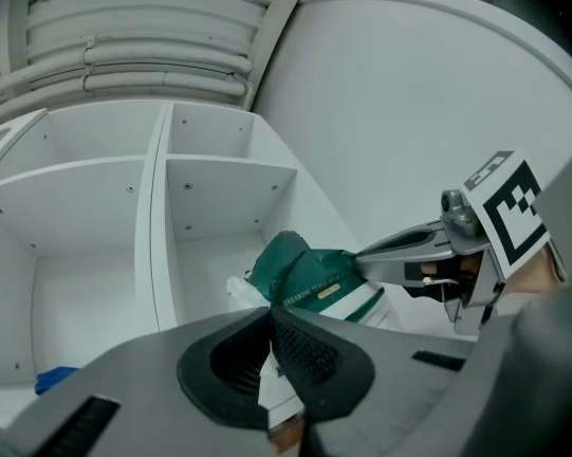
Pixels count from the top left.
Question: From the camera's point of view, is point x=294, y=336 or point x=288, y=132 farther away?
(1) point x=294, y=336
(2) point x=288, y=132
Answer: (2) point x=288, y=132

Question: What is the distance between the camera and point x=207, y=214?
(1) 8.8 inches
(2) 12.8 inches
Answer: (2) 12.8 inches

Question: Along the viewing direction, how far away is point x=253, y=178?
(1) 6.0 inches
(2) 11.9 inches
Answer: (2) 11.9 inches

Question: Tell me the distance from the camera to point x=293, y=105.
(1) 30.7 inches
(2) 47.1 inches
Answer: (1) 30.7 inches

Question: Determine whether point x=165, y=175 or point x=398, y=287 is closer to the camera.
(1) point x=398, y=287
(2) point x=165, y=175
Answer: (2) point x=165, y=175

